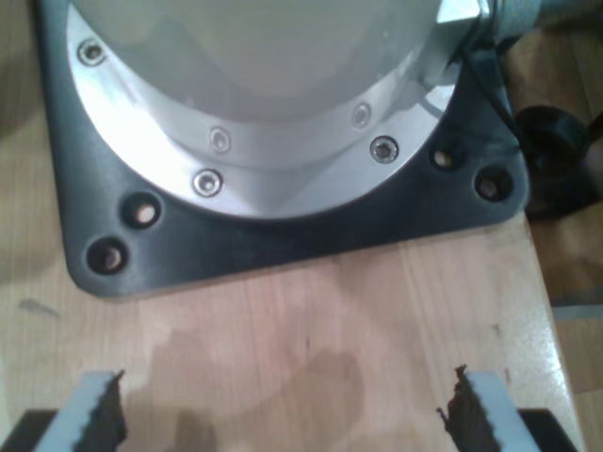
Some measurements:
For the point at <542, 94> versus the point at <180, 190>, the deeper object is the point at <542, 94>.
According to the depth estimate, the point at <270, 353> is 18 cm from the camera.
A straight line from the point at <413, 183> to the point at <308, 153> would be 4 cm long.
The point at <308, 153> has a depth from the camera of 17 cm.
